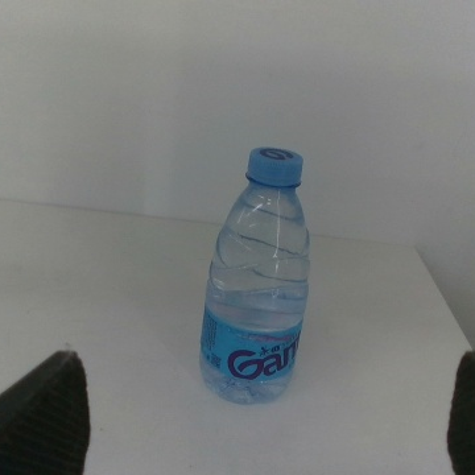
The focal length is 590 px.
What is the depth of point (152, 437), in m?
0.358
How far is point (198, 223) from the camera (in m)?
0.653
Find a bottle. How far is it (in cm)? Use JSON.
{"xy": [257, 284], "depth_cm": 35.4}
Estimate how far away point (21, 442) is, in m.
0.089
